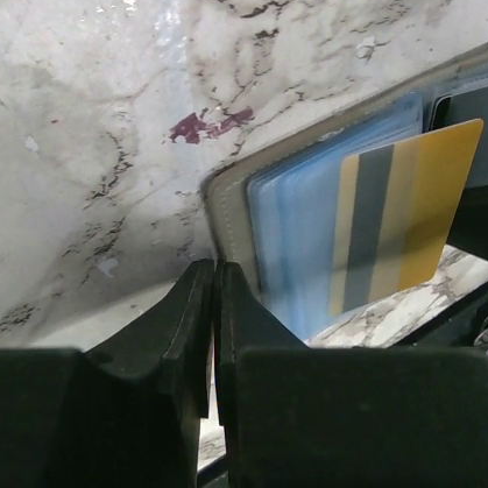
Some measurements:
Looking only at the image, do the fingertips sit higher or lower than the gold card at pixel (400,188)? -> lower
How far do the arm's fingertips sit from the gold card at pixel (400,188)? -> approx 0.070 metres
